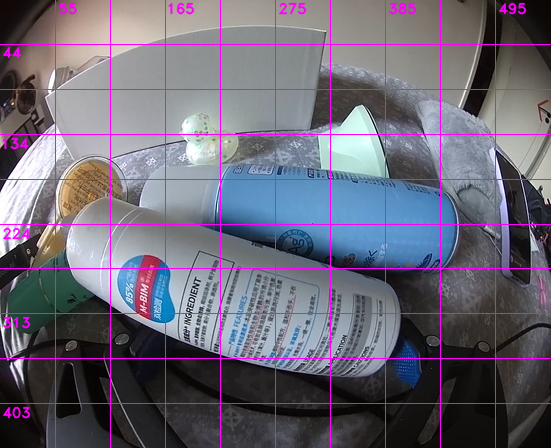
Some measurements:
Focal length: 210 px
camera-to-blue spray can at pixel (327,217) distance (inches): 3.5
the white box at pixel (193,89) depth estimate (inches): 5.8
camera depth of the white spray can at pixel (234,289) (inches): 2.4
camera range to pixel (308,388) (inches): 3.3
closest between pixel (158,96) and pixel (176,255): pixel (176,255)
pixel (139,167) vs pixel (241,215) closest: pixel (241,215)
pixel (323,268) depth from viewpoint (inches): 2.9
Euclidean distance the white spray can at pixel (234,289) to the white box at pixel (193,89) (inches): 6.9
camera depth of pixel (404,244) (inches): 3.5
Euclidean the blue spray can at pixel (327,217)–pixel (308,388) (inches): 3.3
